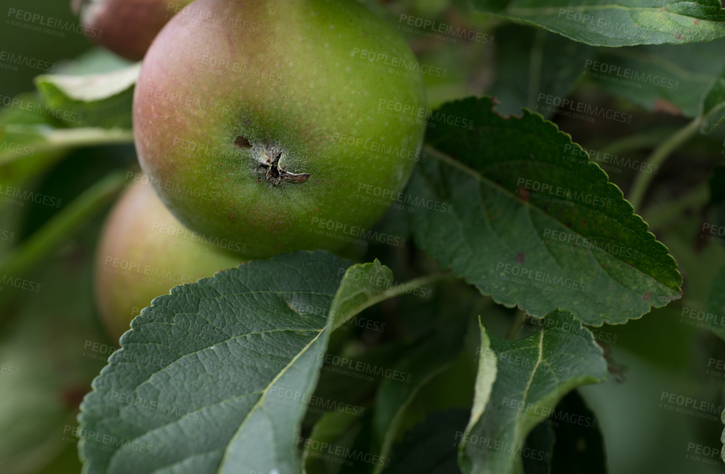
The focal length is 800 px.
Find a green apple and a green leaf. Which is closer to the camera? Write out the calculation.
Green apple: at (149, 257), depth ≈ 19.4 cm
Green leaf: at (534, 219), depth ≈ 17.2 cm
Depths: 17.2 < 19.4
Closer to the camera: green leaf
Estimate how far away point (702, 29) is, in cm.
15.5
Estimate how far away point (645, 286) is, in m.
0.16
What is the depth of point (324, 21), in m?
0.16
